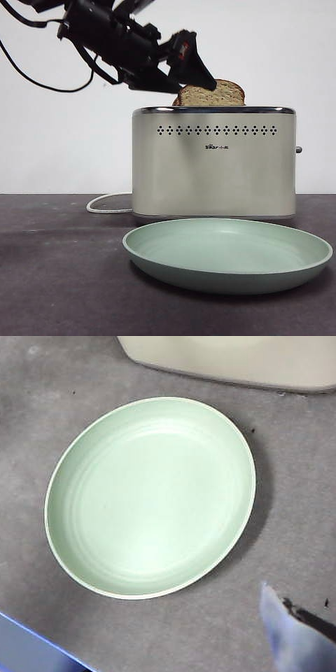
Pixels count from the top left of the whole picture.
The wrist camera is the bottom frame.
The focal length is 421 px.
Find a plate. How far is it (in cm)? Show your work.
Position in the image: (151, 495)
Edge pixels: (70, 577), (229, 419)
Apparent size = √((229 - 70)² + (577 - 419)²) = 224 px
Real size ≈ 19.5 cm
Distance from the camera = focal length · real size / apparent size = 421 · 19.5 / 224 = 36.6 cm
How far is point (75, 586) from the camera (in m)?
0.39
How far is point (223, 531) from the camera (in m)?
0.35
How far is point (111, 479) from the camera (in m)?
0.41
